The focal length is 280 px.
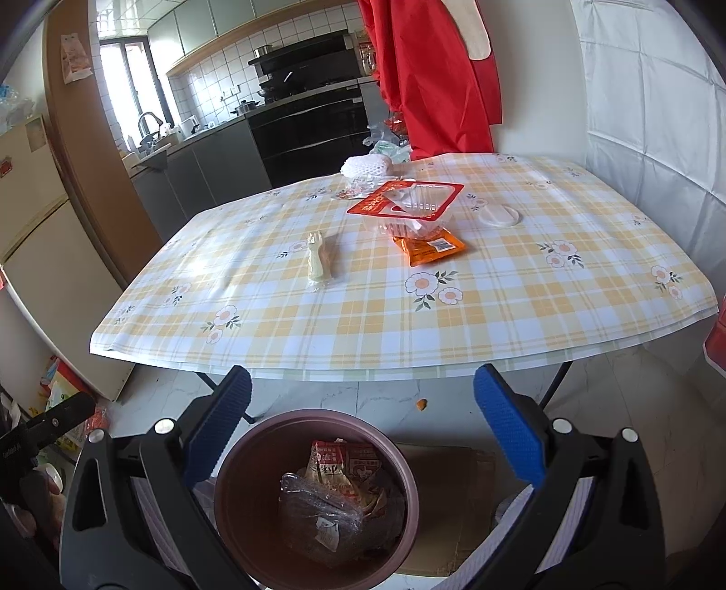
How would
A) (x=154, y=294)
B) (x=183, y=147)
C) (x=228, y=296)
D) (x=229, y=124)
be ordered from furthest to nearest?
(x=229, y=124) > (x=183, y=147) > (x=154, y=294) > (x=228, y=296)

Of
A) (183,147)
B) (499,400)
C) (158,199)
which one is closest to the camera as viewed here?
(499,400)

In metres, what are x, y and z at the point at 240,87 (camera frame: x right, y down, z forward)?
(-1.193, -1.961, 1.976)

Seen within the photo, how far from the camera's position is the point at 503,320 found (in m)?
0.254

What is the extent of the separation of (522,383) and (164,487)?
0.819 meters

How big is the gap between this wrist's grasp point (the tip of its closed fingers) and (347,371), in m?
0.136

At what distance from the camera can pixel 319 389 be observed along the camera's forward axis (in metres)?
0.801

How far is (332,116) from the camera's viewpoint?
1.761 metres

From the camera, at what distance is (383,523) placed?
0.879 feet

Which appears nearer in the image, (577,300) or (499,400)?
(499,400)

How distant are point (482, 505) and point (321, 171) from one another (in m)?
2.252

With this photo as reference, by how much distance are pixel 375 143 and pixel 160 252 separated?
4.147 ft

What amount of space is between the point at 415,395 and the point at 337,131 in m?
1.885

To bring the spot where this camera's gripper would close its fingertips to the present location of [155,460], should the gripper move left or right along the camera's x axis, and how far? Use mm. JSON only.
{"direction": "left", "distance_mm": 54}

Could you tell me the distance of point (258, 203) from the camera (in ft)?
2.286

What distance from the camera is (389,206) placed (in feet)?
1.251

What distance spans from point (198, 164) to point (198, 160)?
3.3cm

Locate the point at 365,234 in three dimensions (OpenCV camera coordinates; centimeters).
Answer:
(0.3, -8.7, 43.0)

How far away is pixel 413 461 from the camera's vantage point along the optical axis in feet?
1.632

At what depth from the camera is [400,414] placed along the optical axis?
2.272ft

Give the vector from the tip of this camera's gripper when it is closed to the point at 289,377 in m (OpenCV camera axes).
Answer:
(-0.078, 0.053, 0.143)

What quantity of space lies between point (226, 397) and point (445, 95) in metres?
0.709

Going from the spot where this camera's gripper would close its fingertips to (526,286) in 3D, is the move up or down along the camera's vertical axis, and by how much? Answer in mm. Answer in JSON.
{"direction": "up", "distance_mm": 41}

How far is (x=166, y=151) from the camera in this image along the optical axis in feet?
4.165

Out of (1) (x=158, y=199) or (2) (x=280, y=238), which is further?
(1) (x=158, y=199)

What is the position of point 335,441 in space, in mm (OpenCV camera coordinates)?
(-37, 196, 326)

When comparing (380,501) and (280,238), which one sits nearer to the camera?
(380,501)
